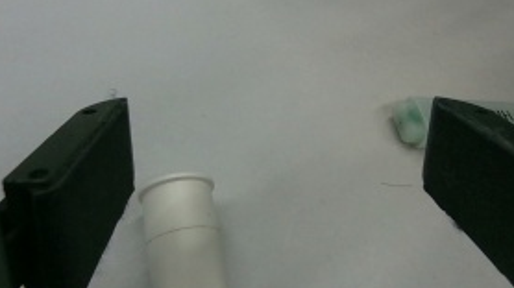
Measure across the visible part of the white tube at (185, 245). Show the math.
Real size: about 2.3 cm
Edge pixels: (147, 250), (220, 241)
Size in pixels = sqrt((220 - 147)^2 + (250 - 241)^2) = 74 px
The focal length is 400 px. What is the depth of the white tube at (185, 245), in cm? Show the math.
Distance = focal length * real size / size in pixels = 400 * 2.3 / 74 = 12.4 cm
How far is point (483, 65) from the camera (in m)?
0.241
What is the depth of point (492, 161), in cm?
7.2
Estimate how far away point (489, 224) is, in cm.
7.4
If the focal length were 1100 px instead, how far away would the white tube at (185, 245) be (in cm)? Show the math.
Distance = focal length * real size / size in pixels = 1100 * 2.3 / 74 = 34.2 cm
